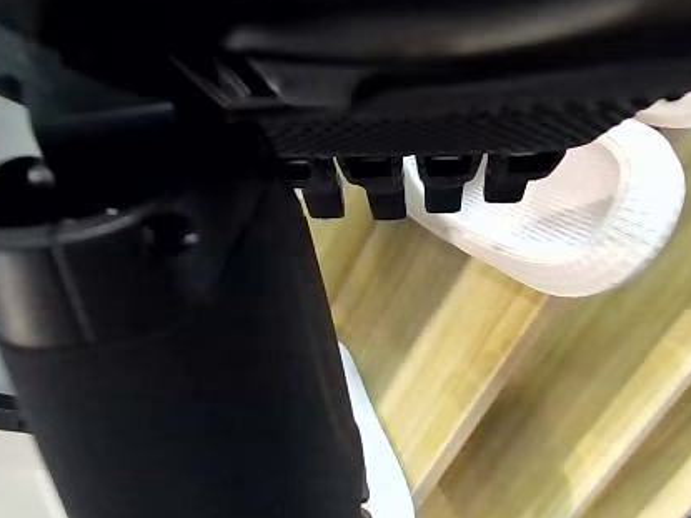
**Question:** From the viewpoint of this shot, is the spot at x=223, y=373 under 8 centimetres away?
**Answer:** Yes

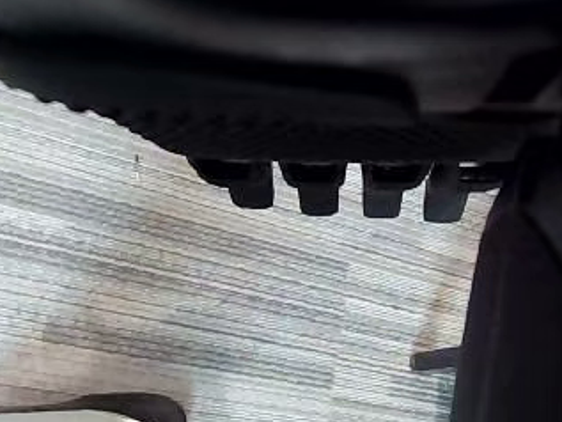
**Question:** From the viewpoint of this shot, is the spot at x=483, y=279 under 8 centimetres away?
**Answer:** Yes

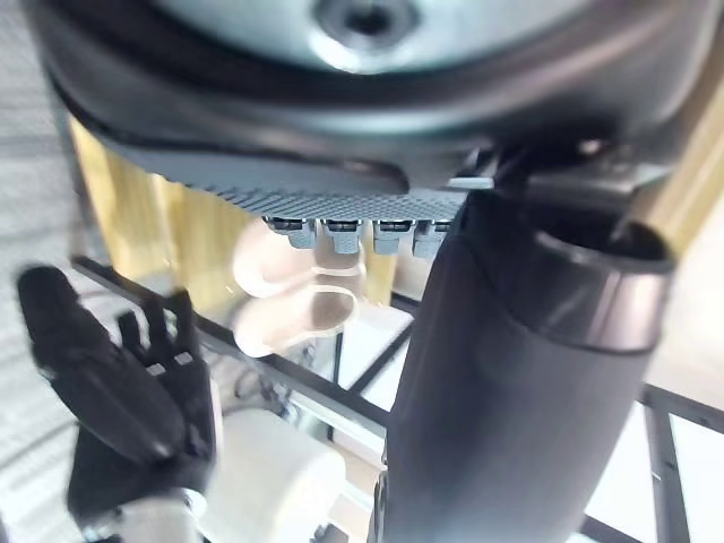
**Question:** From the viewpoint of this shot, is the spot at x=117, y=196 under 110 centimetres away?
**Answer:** Yes

